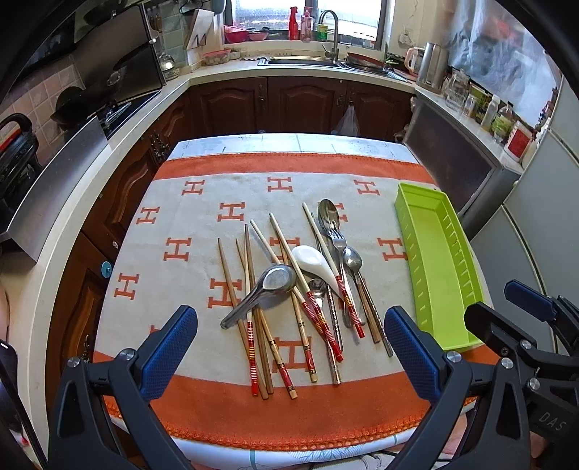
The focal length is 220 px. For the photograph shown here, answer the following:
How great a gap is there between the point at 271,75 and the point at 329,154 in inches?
24.21

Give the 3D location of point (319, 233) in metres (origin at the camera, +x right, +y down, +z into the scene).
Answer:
(0.049, -0.019, 0.341)

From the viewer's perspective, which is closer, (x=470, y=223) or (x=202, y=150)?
(x=202, y=150)

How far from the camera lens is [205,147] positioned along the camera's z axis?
50.6 cm

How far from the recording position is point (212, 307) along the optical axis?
0.28 metres

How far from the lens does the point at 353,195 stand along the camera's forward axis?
0.41 meters

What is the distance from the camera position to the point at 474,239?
0.61m

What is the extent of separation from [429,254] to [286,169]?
1.061 feet

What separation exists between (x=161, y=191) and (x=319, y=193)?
325 millimetres

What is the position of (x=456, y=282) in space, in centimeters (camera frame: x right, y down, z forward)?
(28.8, 6.3, 29.8)

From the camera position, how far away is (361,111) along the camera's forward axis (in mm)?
910

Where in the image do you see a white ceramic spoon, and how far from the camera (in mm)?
(312,261), 303 mm

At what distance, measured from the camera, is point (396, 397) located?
0.21 metres

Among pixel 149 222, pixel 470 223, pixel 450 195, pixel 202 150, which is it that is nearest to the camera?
pixel 149 222

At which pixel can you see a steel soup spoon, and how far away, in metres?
[269,285], 0.269 metres

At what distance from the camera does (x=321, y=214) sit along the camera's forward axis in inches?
13.59

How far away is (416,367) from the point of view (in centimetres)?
7.2

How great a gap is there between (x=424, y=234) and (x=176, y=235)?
44.1 cm

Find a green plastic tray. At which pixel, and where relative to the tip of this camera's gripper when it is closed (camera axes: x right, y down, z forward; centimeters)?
(439, 260), offset (26.4, -0.8, 19.3)

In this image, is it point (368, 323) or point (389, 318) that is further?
point (368, 323)

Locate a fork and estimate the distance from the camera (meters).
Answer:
(334, 238), 0.321 meters
